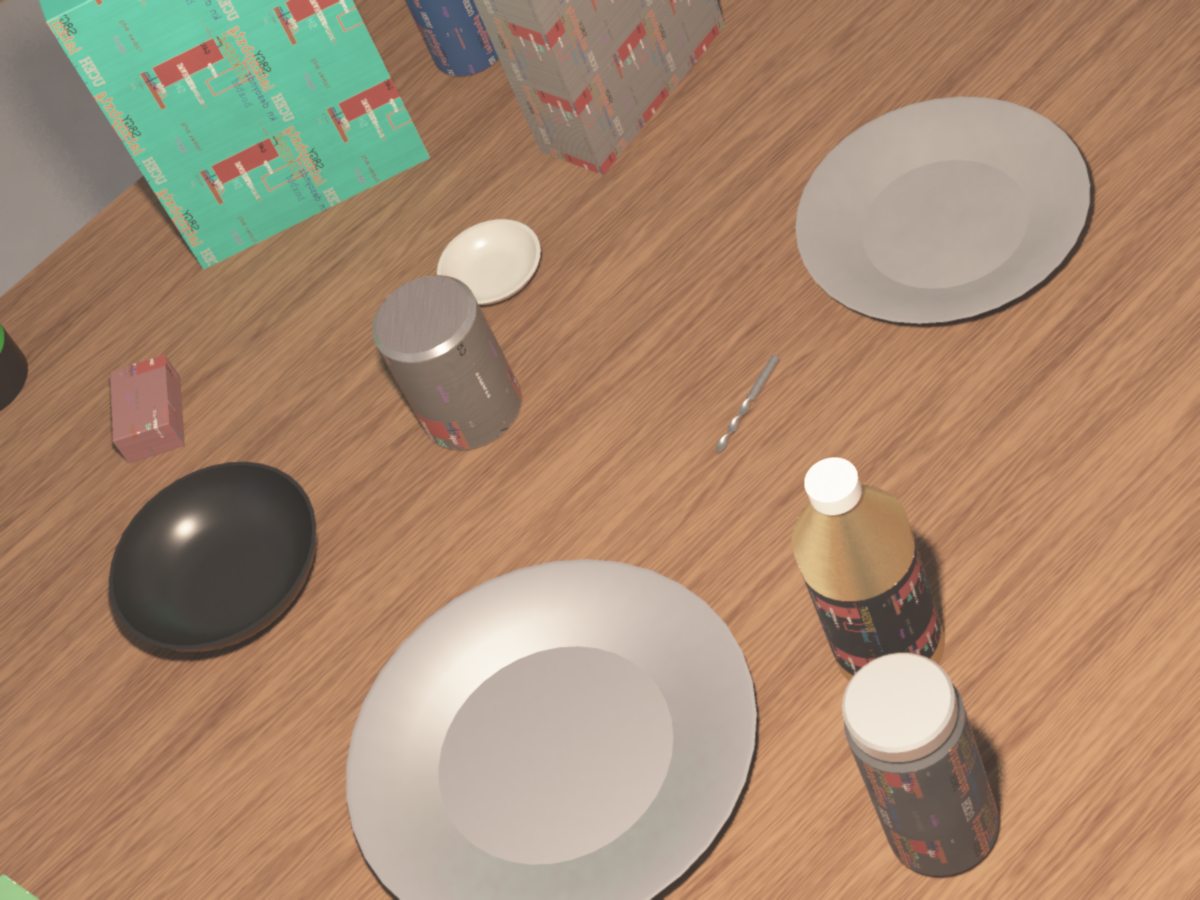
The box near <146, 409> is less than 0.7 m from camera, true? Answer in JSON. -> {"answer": false}
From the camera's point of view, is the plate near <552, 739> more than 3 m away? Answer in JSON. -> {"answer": false}
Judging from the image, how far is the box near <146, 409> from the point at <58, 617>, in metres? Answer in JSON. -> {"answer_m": 0.16}
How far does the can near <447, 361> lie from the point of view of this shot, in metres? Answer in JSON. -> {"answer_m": 1.60}
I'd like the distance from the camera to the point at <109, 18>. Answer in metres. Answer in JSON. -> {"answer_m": 1.66}
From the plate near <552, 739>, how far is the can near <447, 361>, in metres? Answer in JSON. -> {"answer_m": 0.27}
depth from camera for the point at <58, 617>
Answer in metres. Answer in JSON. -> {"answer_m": 1.69}
